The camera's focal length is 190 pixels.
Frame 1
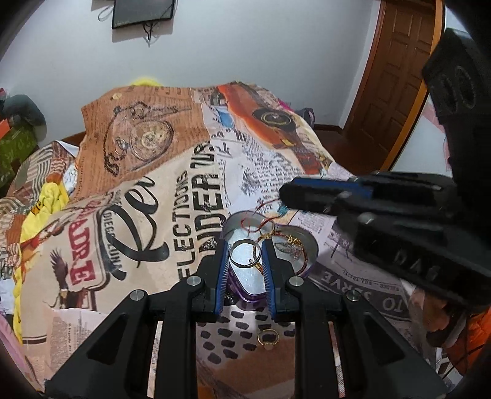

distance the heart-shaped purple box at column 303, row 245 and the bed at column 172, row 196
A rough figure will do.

Looks like 0.19 m.

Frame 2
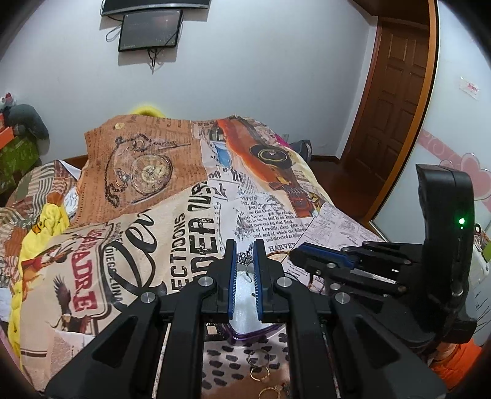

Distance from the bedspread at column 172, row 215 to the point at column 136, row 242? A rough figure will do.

It comes to 0.08 m.

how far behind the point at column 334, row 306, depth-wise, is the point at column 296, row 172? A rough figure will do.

0.58 m more distance.

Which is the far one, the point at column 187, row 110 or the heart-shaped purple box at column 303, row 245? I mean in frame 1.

The more distant is the point at column 187, row 110.

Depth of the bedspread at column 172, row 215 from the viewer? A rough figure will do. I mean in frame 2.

The bedspread at column 172, row 215 sits about 0.31 m away.

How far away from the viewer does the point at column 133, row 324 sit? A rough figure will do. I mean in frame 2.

Looks like 0.05 m.

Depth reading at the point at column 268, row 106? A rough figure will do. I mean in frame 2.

1.45 m, roughly.

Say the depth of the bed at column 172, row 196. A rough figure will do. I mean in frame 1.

Estimated at 0.26 m.

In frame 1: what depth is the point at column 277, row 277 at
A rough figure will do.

Around 0.08 m.

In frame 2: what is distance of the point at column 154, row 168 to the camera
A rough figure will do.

The point at column 154, row 168 sits about 0.49 m away.

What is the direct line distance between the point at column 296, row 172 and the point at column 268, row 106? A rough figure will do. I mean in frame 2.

1.06 m

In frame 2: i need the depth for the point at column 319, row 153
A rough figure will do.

Its depth is about 2.03 m.

